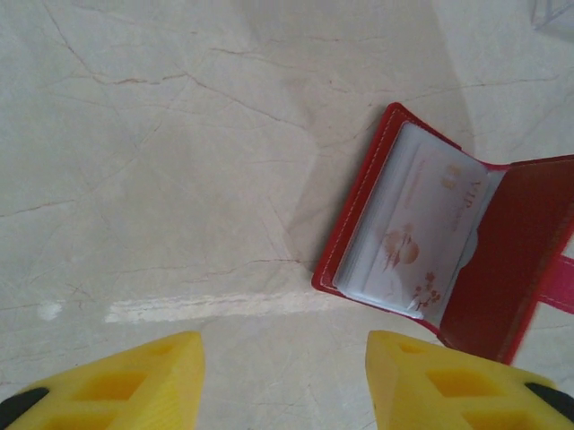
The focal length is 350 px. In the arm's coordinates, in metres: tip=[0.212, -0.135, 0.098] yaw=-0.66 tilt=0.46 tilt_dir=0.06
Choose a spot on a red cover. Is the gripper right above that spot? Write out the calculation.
Red cover: at (517, 269)
Going straight down, the gripper lands at: (222, 263)
Error right in the image ≈ 0.118 m
Error up in the image ≈ 0.002 m
Image right, in the arm's axes = (cos(yaw), sin(yaw)) = (cos(-0.66), sin(-0.66)) = (0.790, -0.613)
Image up, in the arm's axes = (-sin(yaw), cos(yaw)) = (0.613, 0.790)
Move = error right × image right + error up × image up = 0.118 × (0.790, -0.613) + 0.002 × (0.613, 0.790) = (0.094, -0.071) m
Target = tip + move = (0.212, -0.135) + (0.094, -0.071) = (0.306, -0.206) m
Distance to move = √(0.094² + (-0.071)²) = 0.118 m
Lined up (within 0.02 m)? 0.118 ≥ 0.02, so no
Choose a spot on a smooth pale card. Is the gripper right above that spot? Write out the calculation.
Smooth pale card: at (423, 239)
Going straight down, the gripper lands at: (222, 263)
Error right in the image ≈ 0.108 m
Error up in the image ≈ 0.006 m
Image right, in the arm's axes = (cos(yaw), sin(yaw)) = (cos(-0.66), sin(-0.66)) = (0.790, -0.613)
Image up, in the arm's axes = (-sin(yaw), cos(yaw)) = (0.613, 0.790)
Move = error right × image right + error up × image up = 0.108 × (0.790, -0.613) + 0.006 × (0.613, 0.790) = (0.089, -0.061) m
Target = tip + move = (0.212, -0.135) + (0.089, -0.061) = (0.301, -0.196) m
Distance to move = √(0.089² + (-0.061)²) = 0.108 m
Lined up (within 0.02 m)? 0.108 ≥ 0.02, so no
